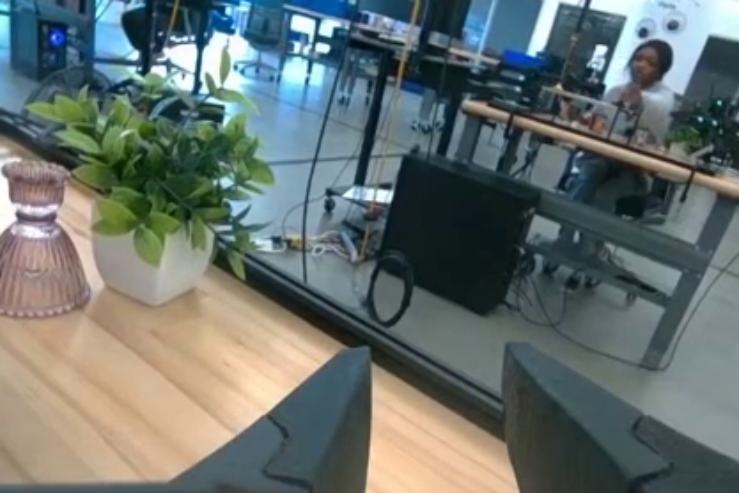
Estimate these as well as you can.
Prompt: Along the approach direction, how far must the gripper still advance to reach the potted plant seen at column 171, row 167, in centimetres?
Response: Around 29.4 centimeters to go.

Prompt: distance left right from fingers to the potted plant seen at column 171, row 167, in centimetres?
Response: It comes to 16.0 centimeters to the left.

